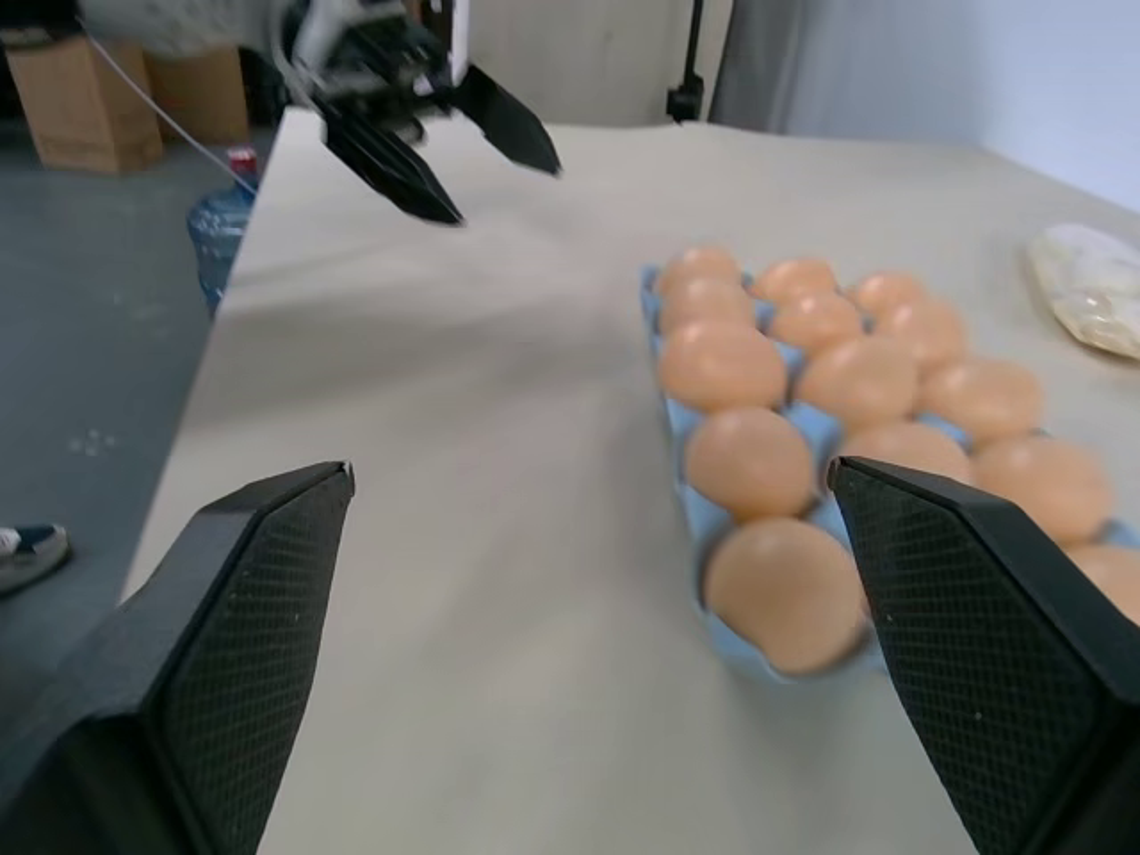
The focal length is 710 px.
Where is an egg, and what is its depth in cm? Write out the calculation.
Position in the image: (781, 583)
Opposite edges: (729, 537), (855, 649)
Size in pixels = √((855 − 729)² + (649 − 537)²) = 169 px
Physical size ≈ 4.4 cm
Distance from the camera = focal length × physical size / size in pixels = 710 × 4.4 / 169 = 18.5 cm
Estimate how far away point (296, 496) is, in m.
0.084
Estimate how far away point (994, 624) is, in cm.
6.7
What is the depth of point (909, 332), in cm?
32.1
